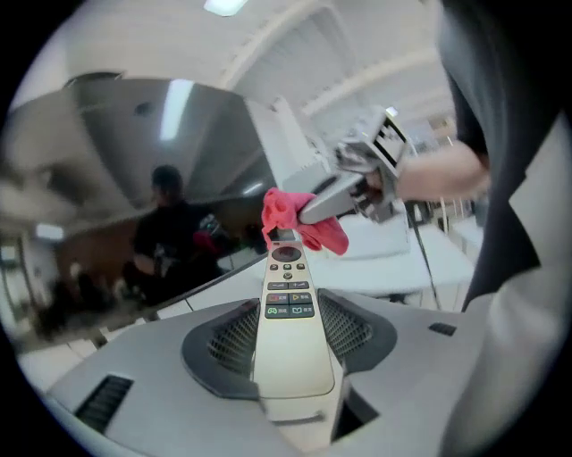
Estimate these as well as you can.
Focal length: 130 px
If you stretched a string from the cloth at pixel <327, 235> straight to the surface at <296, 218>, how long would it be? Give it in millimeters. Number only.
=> 49
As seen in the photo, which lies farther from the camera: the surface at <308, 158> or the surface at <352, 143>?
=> surface at <308, 158>
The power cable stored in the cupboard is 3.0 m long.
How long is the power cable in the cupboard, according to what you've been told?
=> The power cable in the cupboard is 3.0 m long.
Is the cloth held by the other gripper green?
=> No, the cloth is pinkish red.
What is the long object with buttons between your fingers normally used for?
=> Controlling a TV or similar device
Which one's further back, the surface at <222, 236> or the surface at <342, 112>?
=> surface at <342, 112>
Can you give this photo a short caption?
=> A wrist camera view of a gripper around a remote control while a person works a second gripper beside a large dark screen.
